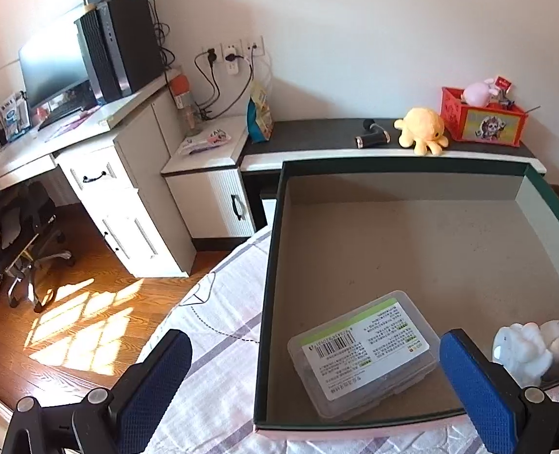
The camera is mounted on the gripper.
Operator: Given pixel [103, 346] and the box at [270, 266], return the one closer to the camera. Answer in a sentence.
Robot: The nearer to the camera, of pixel [103, 346] and the box at [270, 266], is the box at [270, 266].
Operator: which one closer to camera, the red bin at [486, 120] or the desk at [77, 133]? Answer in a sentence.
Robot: Of the two, the red bin at [486, 120] and the desk at [77, 133], the one nearest the camera is the desk.
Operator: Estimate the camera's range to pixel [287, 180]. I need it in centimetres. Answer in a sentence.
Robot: Pixel [287, 180] lies at roughly 28.5 centimeters from the camera.
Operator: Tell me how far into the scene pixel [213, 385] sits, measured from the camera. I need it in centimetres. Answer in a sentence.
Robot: From the lens, pixel [213, 385] is about 19.4 centimeters away.
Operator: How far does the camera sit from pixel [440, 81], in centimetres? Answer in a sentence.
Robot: Pixel [440, 81] sits 101.4 centimeters from the camera.
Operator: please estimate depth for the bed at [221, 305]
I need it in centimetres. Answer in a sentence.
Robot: The camera is separated from the bed at [221, 305] by 24.5 centimeters.
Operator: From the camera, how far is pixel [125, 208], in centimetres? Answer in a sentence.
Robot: Seen from the camera, pixel [125, 208] lies at a depth of 95.2 centimeters.
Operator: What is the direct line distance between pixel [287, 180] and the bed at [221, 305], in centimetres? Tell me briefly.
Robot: Straight-line distance, pixel [287, 180] to the bed at [221, 305]: 12.9 centimeters.
